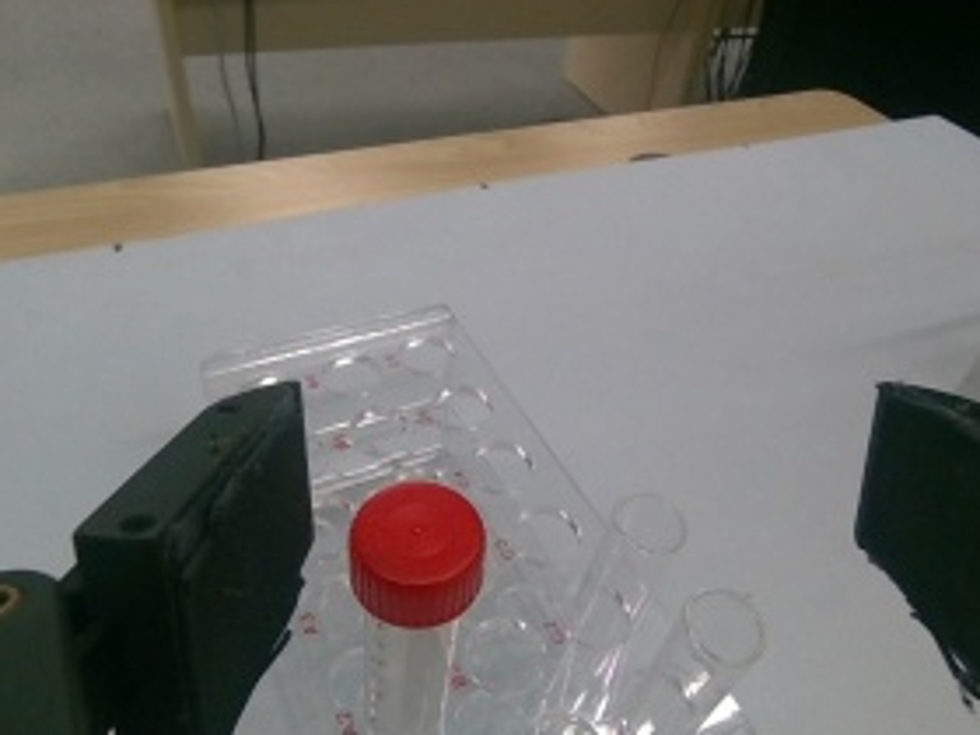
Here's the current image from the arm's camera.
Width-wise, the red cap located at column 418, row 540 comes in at 1.9 cm.
